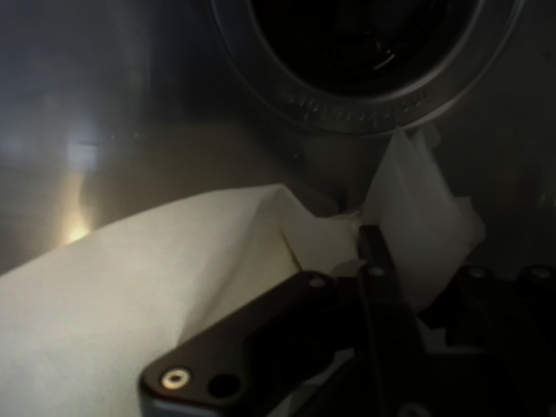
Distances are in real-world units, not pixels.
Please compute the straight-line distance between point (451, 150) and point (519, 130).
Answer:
0.032 meters
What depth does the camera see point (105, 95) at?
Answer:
0.147 meters
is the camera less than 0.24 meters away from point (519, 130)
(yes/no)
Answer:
yes
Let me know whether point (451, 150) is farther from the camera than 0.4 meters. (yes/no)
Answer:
no
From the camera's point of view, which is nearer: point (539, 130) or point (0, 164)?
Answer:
point (0, 164)
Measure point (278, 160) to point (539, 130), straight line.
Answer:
0.119 meters
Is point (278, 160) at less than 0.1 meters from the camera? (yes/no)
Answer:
no
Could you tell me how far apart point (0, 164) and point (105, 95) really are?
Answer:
0.043 meters
